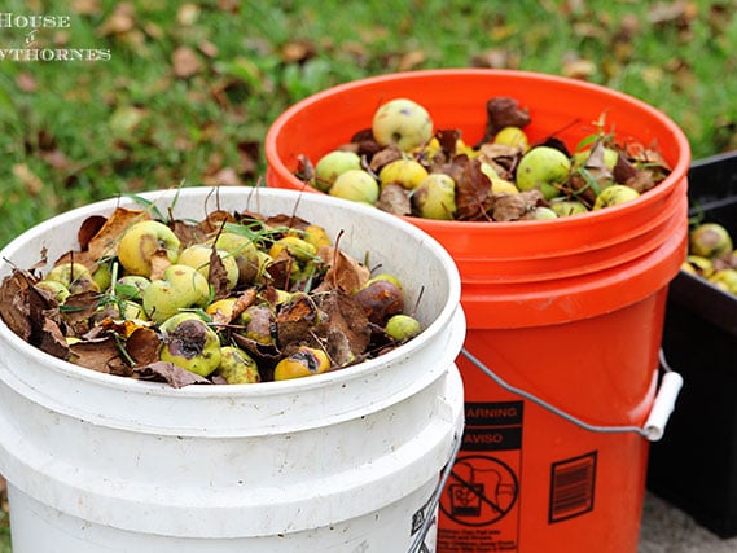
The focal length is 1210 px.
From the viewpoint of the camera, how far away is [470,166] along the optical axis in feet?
7.42

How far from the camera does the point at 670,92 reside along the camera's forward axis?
4376mm

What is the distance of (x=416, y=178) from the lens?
2.38 meters

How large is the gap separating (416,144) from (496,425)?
0.70 metres

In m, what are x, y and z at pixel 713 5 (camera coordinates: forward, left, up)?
(4.95, -1.41, 1.11)

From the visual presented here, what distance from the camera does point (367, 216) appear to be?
6.83 ft

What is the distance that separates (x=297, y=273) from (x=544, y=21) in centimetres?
306

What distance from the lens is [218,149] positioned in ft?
13.0

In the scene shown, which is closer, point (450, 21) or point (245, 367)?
point (245, 367)

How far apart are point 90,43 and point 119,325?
9.45 feet

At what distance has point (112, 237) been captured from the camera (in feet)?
6.76

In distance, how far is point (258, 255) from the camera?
6.64 feet

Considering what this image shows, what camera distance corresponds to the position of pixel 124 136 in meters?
3.96

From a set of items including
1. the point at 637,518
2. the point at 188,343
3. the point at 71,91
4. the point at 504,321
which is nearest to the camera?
the point at 188,343

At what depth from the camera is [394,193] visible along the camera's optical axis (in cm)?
231

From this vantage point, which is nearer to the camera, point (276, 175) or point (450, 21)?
point (276, 175)

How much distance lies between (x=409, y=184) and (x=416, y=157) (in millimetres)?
154

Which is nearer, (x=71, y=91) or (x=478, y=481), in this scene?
(x=478, y=481)

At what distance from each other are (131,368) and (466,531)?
0.86 meters

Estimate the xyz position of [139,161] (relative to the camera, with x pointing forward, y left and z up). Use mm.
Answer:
(3880, 739, 372)

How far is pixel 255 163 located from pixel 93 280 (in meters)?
1.93

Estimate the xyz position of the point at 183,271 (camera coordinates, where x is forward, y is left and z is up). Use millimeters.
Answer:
(1867, 287, 8)

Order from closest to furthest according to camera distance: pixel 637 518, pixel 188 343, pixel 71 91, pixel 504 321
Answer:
pixel 188 343 < pixel 504 321 < pixel 637 518 < pixel 71 91
